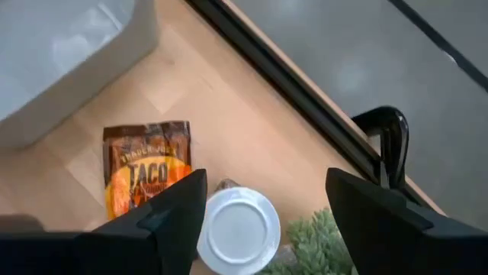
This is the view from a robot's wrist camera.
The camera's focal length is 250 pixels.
quick one: in the image, would the orange-brown taco sachet go down or up to get to the white-capped spice jar?
down
What's the sideways direction that gets the gripper clear of the orange-brown taco sachet?
right
Moving the white-capped spice jar toward the green plant ball: is that a move to the left or to the right in this view?
right
Determine whether a 40 mm forward translation of the gripper moves the fingertips beyond the point level with the green plant ball. Write 1 for yes and 0 for no.
1
Relative to where the green plant ball is in the frame, is the orange-brown taco sachet up or down?
up
When the orange-brown taco sachet is moved over to the white-capped spice jar, does it end up farther from the camera or closer to it?
closer
